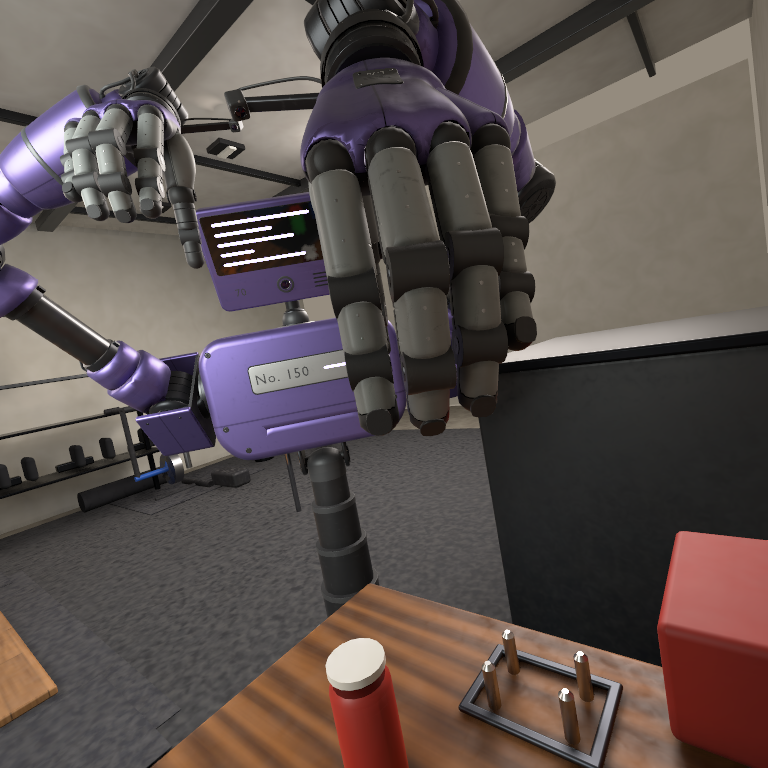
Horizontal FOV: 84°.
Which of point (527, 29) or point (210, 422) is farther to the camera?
point (527, 29)

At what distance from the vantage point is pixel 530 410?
156.0 cm

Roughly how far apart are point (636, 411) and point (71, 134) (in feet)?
4.919

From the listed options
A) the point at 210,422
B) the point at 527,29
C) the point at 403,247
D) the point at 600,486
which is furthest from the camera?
the point at 527,29

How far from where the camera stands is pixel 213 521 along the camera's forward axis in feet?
12.495

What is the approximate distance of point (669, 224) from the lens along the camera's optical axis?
5.279 meters

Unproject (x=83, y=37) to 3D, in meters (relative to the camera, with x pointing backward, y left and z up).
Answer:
(-2.640, 1.864, 2.149)

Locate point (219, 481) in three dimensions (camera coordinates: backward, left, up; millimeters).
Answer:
(-4943, 1911, -1132)

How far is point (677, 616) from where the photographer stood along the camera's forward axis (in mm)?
430

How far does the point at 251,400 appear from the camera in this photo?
106.9cm

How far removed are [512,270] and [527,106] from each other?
5.350m

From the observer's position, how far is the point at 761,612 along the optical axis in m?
0.415

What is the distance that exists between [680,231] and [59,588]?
281.47 inches

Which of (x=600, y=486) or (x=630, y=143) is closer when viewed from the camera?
(x=600, y=486)

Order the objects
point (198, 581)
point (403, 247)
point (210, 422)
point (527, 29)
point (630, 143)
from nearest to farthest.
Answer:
point (403, 247) < point (210, 422) < point (198, 581) < point (527, 29) < point (630, 143)

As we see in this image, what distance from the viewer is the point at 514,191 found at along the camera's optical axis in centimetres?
25.8

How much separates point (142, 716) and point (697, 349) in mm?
2355

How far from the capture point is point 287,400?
3.542 ft

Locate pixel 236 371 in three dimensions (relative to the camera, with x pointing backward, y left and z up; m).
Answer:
(-1.053, 0.365, 0.031)

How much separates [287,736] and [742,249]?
6.418 meters

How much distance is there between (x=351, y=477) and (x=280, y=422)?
339.3 cm

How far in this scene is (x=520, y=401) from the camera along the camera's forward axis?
1.577 m

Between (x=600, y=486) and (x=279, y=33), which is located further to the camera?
(x=279, y=33)
